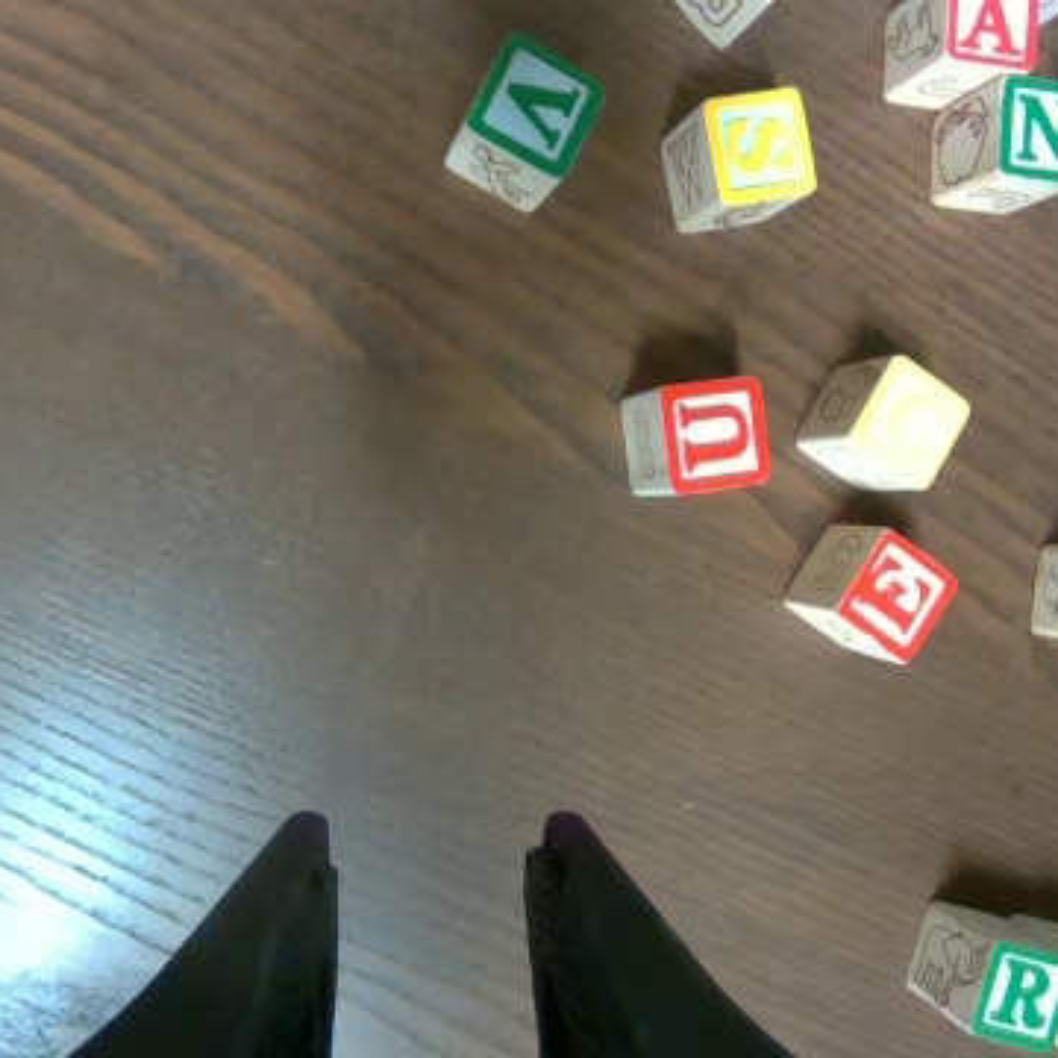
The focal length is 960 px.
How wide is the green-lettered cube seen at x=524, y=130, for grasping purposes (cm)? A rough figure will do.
3
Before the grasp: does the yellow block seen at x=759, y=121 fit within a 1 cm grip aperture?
No
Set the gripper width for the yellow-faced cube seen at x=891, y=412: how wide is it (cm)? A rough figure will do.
4
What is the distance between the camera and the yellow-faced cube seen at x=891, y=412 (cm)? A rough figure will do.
27
